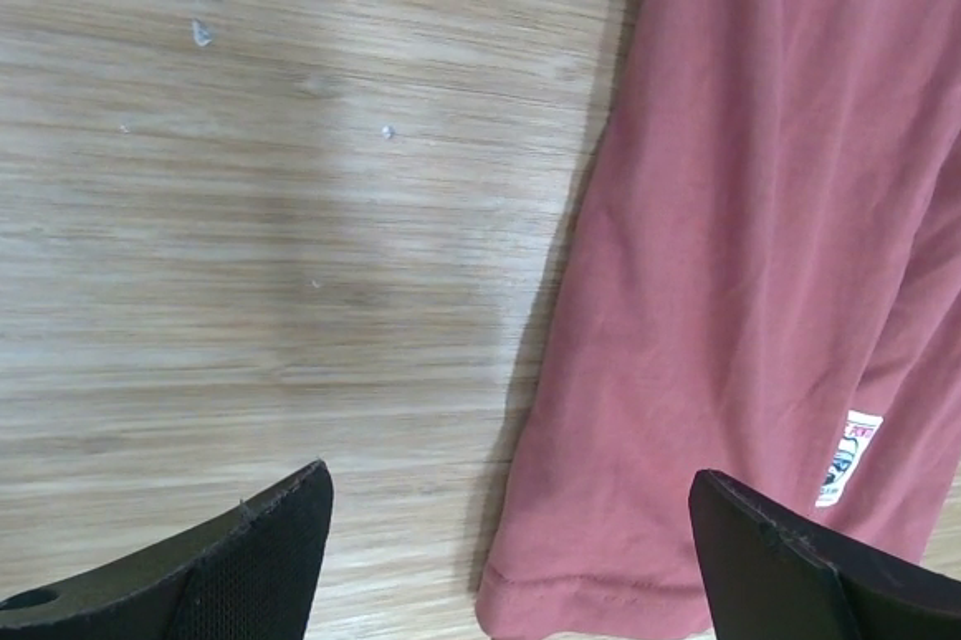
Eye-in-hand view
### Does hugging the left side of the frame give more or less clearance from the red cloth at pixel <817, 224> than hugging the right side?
more

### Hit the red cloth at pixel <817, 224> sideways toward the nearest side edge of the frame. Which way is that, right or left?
right

